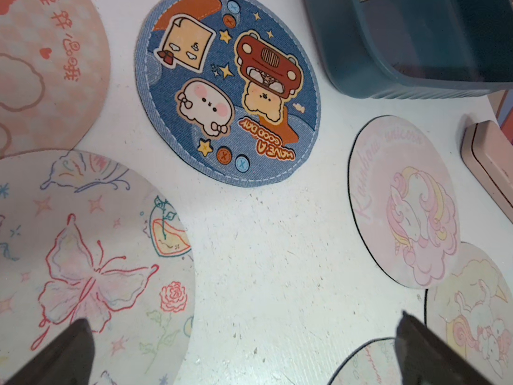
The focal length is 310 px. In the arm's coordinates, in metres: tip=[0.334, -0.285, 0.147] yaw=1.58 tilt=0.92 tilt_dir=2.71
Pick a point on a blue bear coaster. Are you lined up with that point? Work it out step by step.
Blue bear coaster: pixel (228, 91)
Spot straight below the gripper: (143, 304)
Offset right in the picture ≈ 0.056 m
Offset up in the picture ≈ 0.159 m
Picture right, in the arm's axes = (cos(yaw), sin(yaw)) = (cos(1.58), sin(1.58)) = (-0.009, 1.000)
Picture up, in the arm's axes = (-sin(yaw), cos(yaw)) = (-1.000, -0.009)
Move = offset right × picture right + offset up × picture up = 0.056 × (-0.009, 1.000) + 0.159 × (-1.000, -0.009) = (-0.160, 0.055) m
Target = tip + move = (0.334, -0.285) + (-0.160, 0.055) = (0.174, -0.230) m
Distance to move = √((-0.160)² + 0.055²) = 0.169 m
Lined up (within 0.02 m)? 0.169 ≥ 0.02, so no
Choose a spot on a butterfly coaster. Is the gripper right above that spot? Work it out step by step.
Butterfly coaster: pixel (49, 240)
Spot straight below the gripper: (143, 304)
Offset right in the picture ≈ -0.060 m
Offset up in the picture ≈ 0.036 m
Picture right, in the arm's axes = (cos(yaw), sin(yaw)) = (cos(1.58), sin(1.58)) = (-0.009, 1.000)
Picture up, in the arm's axes = (-sin(yaw), cos(yaw)) = (-1.000, -0.009)
Move = offset right × picture right + offset up × picture up = -0.060 × (-0.009, 1.000) + 0.036 × (-1.000, -0.009) = (-0.035, -0.060) m
Target = tip + move = (0.334, -0.285) + (-0.035, -0.060) = (0.299, -0.345) m
Distance to move = √((-0.035)² + (-0.060)²) = 0.069 m
Lined up (within 0.02 m)? 0.069 ≥ 0.02, so no
